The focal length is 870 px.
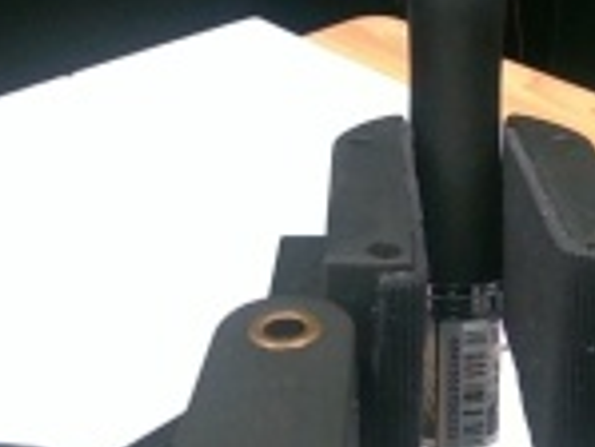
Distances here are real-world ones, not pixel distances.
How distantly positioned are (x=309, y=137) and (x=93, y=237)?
0.382 ft

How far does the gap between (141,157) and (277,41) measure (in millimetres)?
151

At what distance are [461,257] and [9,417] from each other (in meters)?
0.21

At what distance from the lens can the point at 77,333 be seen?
0.30 m

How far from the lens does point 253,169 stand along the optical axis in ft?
1.28

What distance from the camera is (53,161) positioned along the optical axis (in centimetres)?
40.6

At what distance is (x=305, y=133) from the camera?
41.9cm

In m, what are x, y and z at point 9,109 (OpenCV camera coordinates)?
(-0.147, -0.059, 0.454)

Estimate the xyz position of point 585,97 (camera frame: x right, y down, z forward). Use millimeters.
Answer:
(164, -71, 478)

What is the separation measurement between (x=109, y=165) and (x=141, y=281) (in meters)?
0.09

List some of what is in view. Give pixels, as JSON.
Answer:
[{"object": "pen", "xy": [457, 137]}]

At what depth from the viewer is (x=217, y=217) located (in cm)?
35.9

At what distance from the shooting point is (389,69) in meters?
0.52

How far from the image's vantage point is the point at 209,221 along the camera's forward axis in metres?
0.36

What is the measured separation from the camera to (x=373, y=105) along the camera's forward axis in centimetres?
44.0
